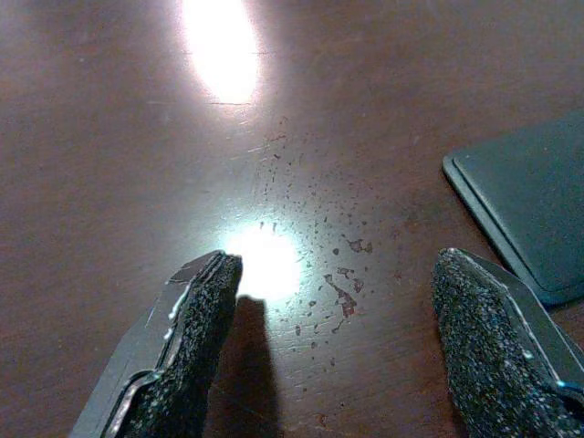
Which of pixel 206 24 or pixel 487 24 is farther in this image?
pixel 206 24

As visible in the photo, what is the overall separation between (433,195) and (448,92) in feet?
0.183

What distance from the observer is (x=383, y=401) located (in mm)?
104

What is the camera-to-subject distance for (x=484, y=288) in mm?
82

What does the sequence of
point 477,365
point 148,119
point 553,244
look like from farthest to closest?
point 148,119 > point 553,244 > point 477,365

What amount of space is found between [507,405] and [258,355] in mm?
69

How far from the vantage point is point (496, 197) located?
0.131 meters

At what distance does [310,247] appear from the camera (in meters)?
0.131

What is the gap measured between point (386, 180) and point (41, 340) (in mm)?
134

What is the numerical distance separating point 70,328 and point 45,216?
55mm

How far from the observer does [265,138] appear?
0.162 m

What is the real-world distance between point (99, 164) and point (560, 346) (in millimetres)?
174

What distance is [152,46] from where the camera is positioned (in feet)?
0.686

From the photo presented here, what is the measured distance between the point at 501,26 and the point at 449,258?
145 millimetres

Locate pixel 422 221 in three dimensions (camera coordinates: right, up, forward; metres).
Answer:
(0.045, -0.001, 0.132)

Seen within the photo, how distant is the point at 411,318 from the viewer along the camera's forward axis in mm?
115

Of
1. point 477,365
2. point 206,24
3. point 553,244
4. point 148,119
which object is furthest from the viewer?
point 206,24

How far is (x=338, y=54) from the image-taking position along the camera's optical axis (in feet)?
0.610

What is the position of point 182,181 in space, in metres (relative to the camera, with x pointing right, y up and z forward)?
(-0.047, 0.016, 0.155)

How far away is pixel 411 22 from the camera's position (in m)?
0.192

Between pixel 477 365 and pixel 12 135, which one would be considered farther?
pixel 12 135

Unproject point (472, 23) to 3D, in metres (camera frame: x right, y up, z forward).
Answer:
(0.088, 0.098, 0.185)

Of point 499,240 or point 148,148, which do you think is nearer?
point 499,240
